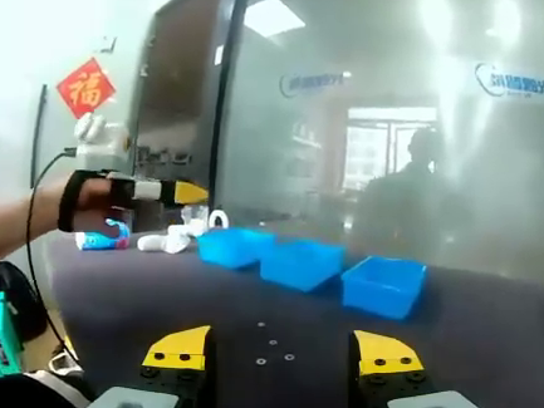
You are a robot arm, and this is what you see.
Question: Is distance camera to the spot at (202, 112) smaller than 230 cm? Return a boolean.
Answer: true

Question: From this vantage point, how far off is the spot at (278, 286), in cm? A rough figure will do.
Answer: 47

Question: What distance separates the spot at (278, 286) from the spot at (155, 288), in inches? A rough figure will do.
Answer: 9

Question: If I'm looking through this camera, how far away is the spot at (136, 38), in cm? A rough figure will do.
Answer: 146

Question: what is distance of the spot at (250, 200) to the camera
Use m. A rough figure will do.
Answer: 0.99

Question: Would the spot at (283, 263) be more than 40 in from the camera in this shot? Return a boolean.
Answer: false

